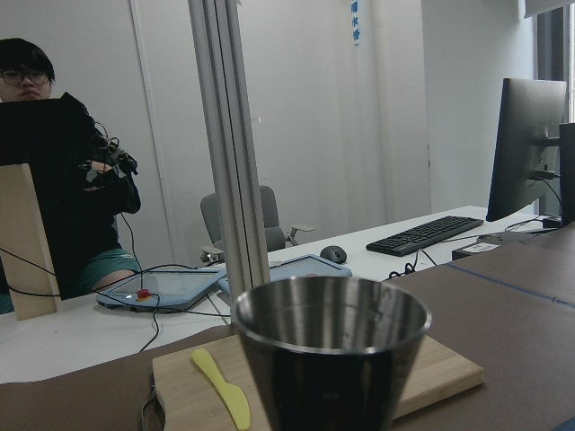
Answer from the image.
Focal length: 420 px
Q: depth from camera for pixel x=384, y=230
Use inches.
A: 60.1 in
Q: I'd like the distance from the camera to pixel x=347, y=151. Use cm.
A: 293.4 cm
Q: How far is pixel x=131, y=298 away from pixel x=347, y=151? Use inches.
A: 84.9 in
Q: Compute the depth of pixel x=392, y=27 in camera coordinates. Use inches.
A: 95.3 in
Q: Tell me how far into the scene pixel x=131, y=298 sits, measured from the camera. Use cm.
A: 105.1 cm
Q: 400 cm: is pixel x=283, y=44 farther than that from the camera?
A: no
